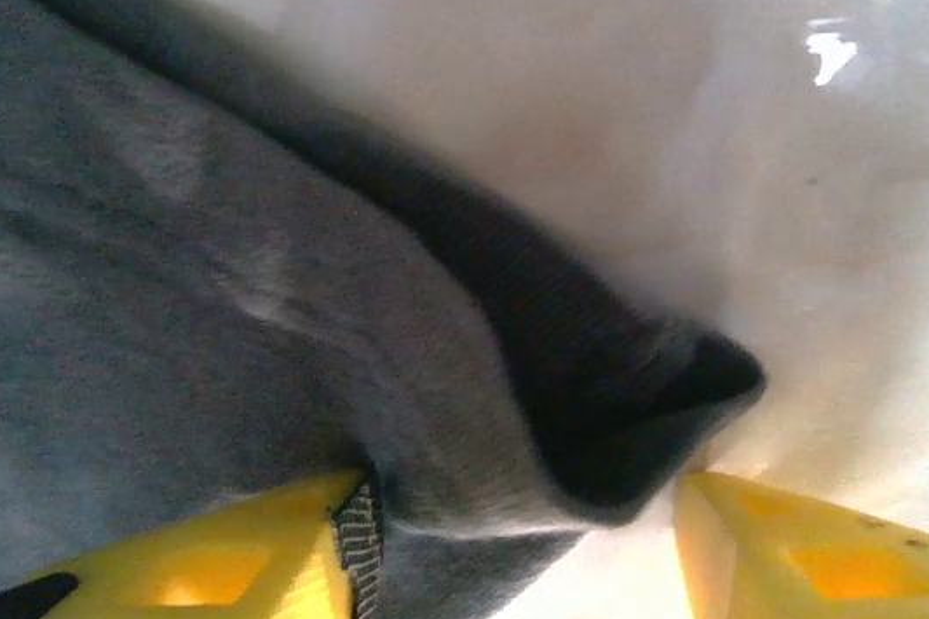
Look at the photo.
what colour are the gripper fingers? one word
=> Yellow
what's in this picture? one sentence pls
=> A close-up of rumpled, folded fabric on a pale, slightly shiny surface, with the two gripper fingers at the bottom edge.
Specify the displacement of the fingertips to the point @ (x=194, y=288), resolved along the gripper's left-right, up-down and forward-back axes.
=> 1.5 inches to the left / 1.4 inches up / 0.1 inches back
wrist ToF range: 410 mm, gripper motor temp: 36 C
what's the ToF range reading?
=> 410 mm
